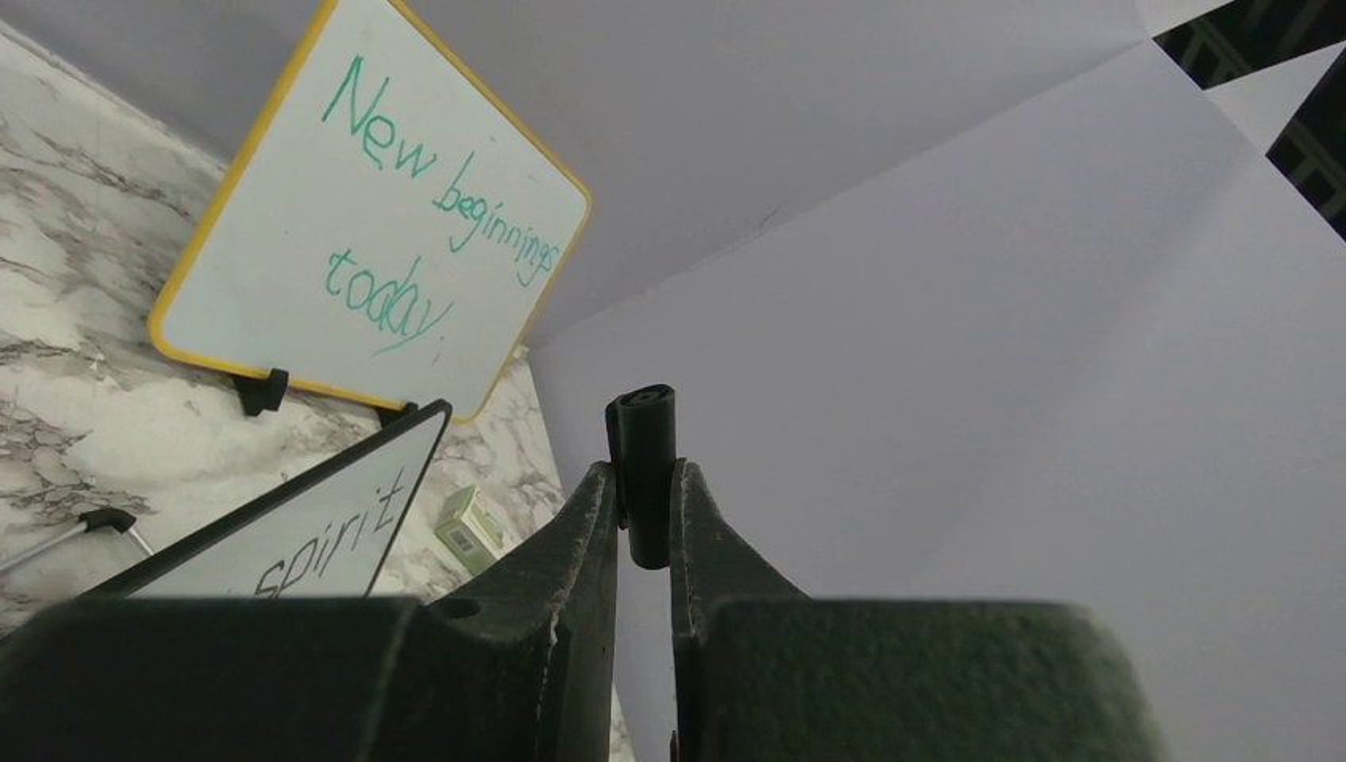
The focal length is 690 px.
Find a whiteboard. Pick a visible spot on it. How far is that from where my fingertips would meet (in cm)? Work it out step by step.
Where the fingertips would meet: at (645, 476), depth ≈ 14.9 cm
Whiteboard: at (362, 278), depth ≈ 53.4 cm
Ahead = object depth − fingertip depth = 53.4 − 14.9 = 38.5 cm
Right of the fingertips ≈ -24.0 cm
Down from the fingertips ≈ -10.5 cm
Distance = √(ahead² + right² + down²) = √(38.5² + (-24.0)² + (-10.5)²) = 46.6 cm
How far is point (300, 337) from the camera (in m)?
0.509
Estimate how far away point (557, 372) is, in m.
1.041
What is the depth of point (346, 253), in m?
0.511
